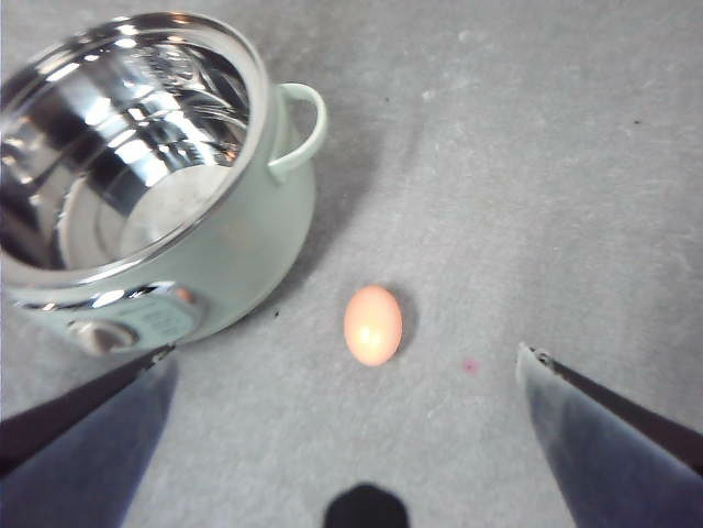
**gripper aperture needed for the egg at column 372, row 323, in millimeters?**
43 millimeters

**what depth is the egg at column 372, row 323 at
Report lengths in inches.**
Approximately 13.8 inches.

